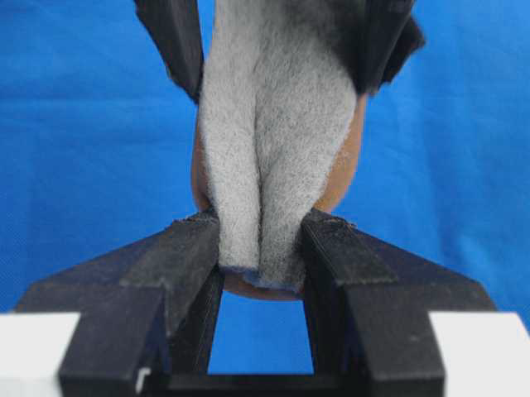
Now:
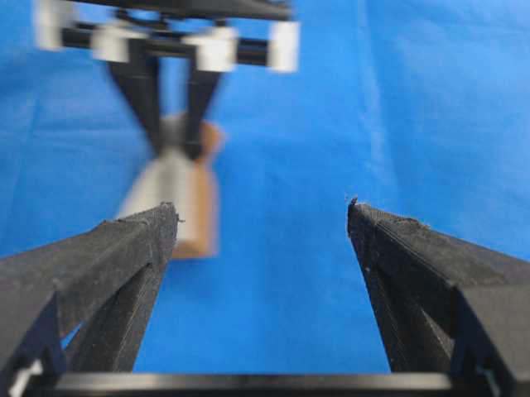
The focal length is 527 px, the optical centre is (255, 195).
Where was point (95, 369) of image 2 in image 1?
on the gripper
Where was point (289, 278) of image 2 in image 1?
[295, 309]
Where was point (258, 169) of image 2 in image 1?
hidden
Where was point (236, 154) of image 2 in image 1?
hidden
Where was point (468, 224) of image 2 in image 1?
[519, 239]
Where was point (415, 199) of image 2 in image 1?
[454, 204]
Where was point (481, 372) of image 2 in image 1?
on the gripper
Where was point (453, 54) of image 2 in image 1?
out of view
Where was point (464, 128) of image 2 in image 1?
[520, 104]
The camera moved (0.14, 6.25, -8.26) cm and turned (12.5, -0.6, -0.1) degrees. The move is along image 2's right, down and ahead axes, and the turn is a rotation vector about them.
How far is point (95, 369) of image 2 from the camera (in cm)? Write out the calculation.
Match in image 1: it moves with the camera, so can't triangulate
Estimated depth: about 12.2 cm
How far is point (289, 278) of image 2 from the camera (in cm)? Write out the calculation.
Match in image 1: (295, 309)
Lens distortion: small
Without the rotation = (295, 309) rotated by (-12.5, 0.6, 0.1) degrees = (304, 438)
Disparity in y = 438 - 278 = 160 px
Pixels from centre = 438 - 195 = 243 px
Depth = (focal length * move down - pixels from centre * move ahead) / disparity = (527 * 6.25 - 243 * (-8.26)) / 160 = (3293.75 - (-2007.18)) / 160 = 5300.93 / 160 = 33.1 cm
